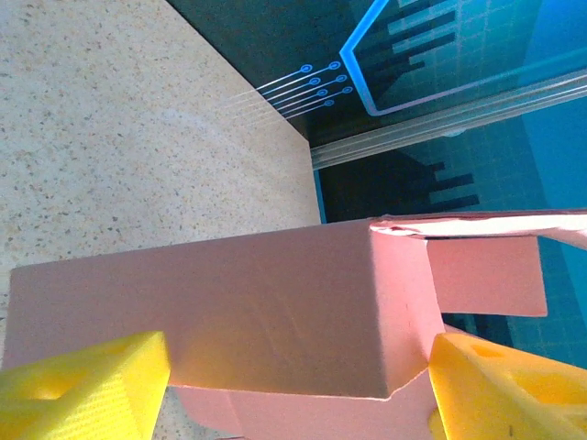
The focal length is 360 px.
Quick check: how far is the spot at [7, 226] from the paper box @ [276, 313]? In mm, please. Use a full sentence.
The distance of the spot at [7, 226] from the paper box @ [276, 313] is about 187 millimeters.
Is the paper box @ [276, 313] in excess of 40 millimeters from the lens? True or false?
true
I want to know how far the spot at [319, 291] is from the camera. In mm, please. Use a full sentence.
The distance from the camera to the spot at [319, 291] is 82 millimeters.
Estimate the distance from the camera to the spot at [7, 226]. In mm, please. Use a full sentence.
Measured from the camera, the spot at [7, 226] is 193 millimeters away.
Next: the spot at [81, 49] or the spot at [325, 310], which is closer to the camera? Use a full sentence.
Of the spot at [81, 49] and the spot at [325, 310], the lower depth value goes to the spot at [325, 310].
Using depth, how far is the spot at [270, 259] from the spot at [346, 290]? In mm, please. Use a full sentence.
The estimated distance from the spot at [346, 290] to the spot at [270, 259] is 20 millimeters.
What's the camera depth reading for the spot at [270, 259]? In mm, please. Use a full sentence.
The spot at [270, 259] sits 88 millimeters from the camera.
